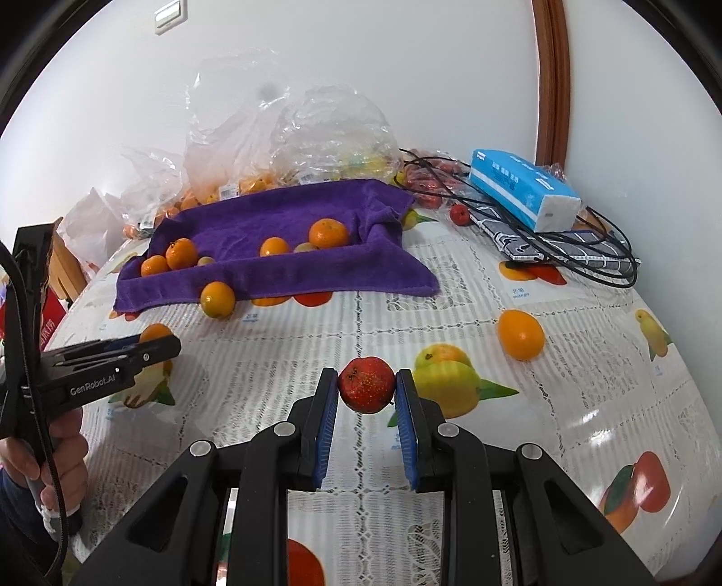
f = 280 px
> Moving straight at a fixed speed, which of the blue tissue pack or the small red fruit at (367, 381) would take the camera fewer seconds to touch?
the small red fruit
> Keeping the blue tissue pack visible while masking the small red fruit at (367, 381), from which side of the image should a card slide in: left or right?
left
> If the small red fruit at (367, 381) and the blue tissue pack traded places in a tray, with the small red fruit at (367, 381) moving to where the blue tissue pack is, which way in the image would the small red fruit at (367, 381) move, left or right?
right
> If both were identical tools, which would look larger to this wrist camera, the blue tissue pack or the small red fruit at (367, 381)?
the small red fruit
